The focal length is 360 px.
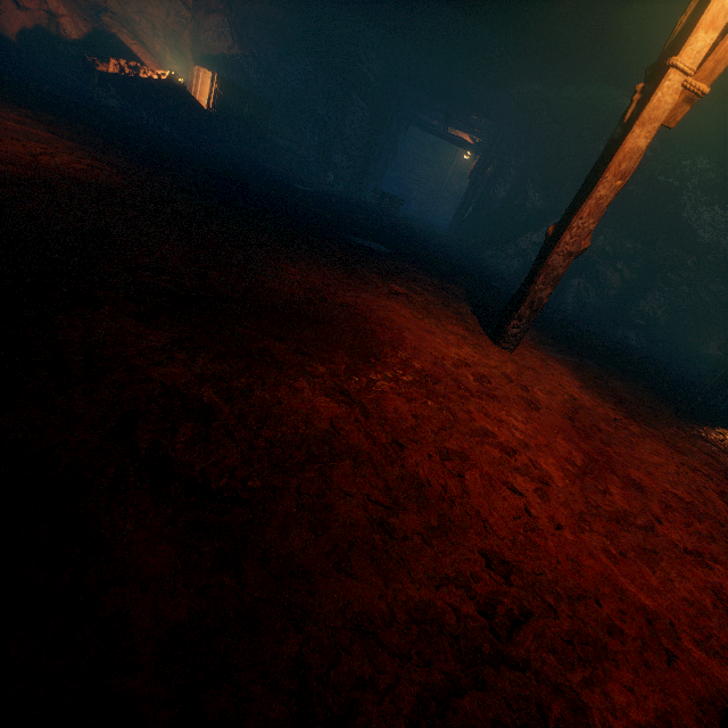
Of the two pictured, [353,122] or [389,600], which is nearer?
[389,600]

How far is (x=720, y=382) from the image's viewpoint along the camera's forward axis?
7145mm

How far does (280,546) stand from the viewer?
115 cm

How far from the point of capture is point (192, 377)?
5.58 ft

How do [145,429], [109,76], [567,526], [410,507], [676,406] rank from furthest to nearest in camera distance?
[109,76]
[676,406]
[567,526]
[410,507]
[145,429]

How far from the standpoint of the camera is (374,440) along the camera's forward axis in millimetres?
1850

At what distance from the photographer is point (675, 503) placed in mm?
2615

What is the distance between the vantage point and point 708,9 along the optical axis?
9.85 feet

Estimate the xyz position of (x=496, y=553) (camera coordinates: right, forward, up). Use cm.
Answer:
(56, 154, -80)

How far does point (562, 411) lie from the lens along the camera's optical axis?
3363 millimetres

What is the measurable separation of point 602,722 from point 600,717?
16 millimetres

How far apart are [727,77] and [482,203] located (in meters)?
8.77

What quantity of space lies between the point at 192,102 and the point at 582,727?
1404 cm

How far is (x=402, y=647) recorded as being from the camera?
106 centimetres

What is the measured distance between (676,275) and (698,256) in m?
0.60

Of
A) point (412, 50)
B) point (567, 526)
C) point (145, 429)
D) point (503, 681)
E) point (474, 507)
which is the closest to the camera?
point (503, 681)

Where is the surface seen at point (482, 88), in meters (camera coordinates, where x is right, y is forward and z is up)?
(4.13, 12.64, 9.58)

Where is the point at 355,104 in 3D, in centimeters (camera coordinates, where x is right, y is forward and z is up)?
(-32, 1346, 961)

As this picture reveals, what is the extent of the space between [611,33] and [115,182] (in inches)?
316

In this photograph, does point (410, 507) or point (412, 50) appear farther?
point (412, 50)

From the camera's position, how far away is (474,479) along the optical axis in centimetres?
192

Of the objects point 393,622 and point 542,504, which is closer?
point 393,622

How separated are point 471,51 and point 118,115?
941 centimetres
